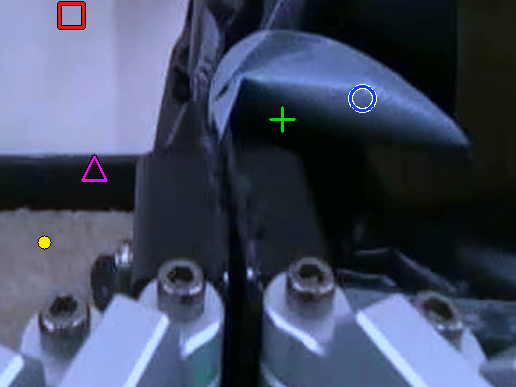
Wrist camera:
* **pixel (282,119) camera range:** 5.2 in
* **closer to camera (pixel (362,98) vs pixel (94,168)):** pixel (362,98)
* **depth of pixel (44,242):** 21.5 in
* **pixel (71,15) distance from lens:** 19.6 in
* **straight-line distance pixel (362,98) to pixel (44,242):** 18.7 in
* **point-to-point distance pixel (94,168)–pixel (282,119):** 19.4 in
